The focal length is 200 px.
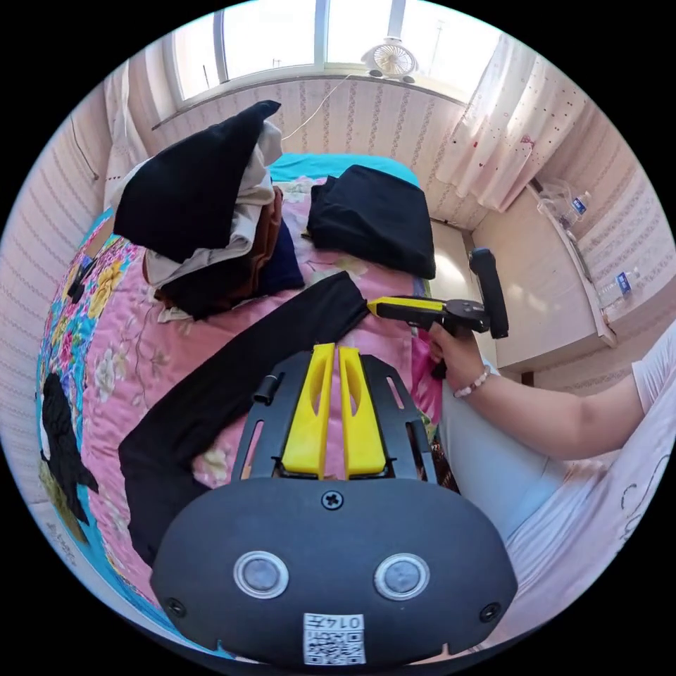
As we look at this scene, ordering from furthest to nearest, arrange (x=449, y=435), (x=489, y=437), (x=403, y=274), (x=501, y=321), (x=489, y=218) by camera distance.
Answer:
(x=489, y=218)
(x=403, y=274)
(x=449, y=435)
(x=489, y=437)
(x=501, y=321)

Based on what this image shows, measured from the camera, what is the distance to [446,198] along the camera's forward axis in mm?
1067

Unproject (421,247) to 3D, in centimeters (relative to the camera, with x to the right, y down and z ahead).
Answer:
(16.7, -20.4, 36.3)

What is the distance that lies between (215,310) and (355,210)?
33.5cm

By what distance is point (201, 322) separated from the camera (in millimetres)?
331

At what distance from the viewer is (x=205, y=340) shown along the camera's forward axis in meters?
0.32

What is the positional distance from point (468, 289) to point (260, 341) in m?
1.35

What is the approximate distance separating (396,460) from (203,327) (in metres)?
0.39

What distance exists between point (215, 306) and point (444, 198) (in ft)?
5.17

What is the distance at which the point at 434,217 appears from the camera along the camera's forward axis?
4.190 feet

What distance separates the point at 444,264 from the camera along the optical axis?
3.846 ft

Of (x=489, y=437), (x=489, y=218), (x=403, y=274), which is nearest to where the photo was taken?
(x=489, y=437)

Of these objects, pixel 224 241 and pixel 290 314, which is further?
pixel 290 314

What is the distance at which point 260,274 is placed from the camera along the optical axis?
325 millimetres

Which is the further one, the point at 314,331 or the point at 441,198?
the point at 441,198

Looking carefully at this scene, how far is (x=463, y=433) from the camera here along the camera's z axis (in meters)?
0.30

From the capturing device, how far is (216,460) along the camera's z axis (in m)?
0.27

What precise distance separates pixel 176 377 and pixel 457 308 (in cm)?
49.4

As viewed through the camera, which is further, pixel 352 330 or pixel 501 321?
pixel 352 330

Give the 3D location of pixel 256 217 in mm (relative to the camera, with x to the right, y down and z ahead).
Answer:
(-136, -209, 266)

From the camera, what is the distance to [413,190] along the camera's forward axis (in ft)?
1.44

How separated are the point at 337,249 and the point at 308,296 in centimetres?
13.1

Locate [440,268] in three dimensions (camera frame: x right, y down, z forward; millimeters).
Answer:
(662, -513, 1166)
